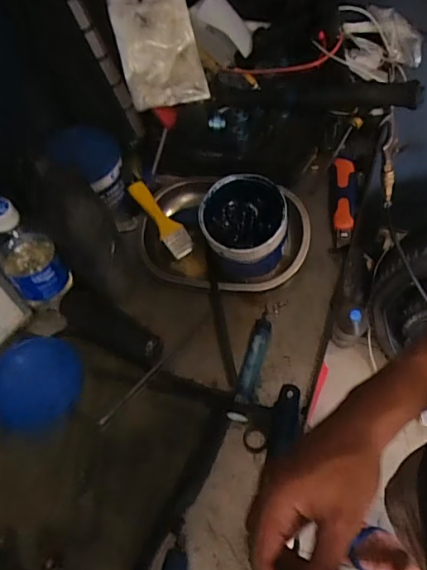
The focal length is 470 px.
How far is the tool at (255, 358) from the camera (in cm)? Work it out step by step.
Opposite edges: (264, 312), (243, 404)
Physical size across the line of sight ≈ 10.8 cm
Size in the image = √((264 − 243)² + (404 − 312)²) = 94 px
Distance = focal length × physical size / size in the image = 470 × 10.8 / 94 = 54.0 cm
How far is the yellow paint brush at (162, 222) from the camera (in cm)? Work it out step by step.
Opposite edges: (131, 183), (188, 254)
Physical size across the line of sight ≈ 11.9 cm
Size in the image = √((188 − 131)² + (254 − 183)²) = 91 px
Distance = focal length × physical size / size in the image = 470 × 11.9 / 91 = 61.5 cm
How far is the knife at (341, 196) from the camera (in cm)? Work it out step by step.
Opposite edges: (341, 156), (341, 248)
Physical size across the line of sight ≈ 12.6 cm
Size in the image = 248 − 156 = 92 px
Distance = focal length × physical size / size in the image = 470 × 12.6 / 92 = 64.4 cm
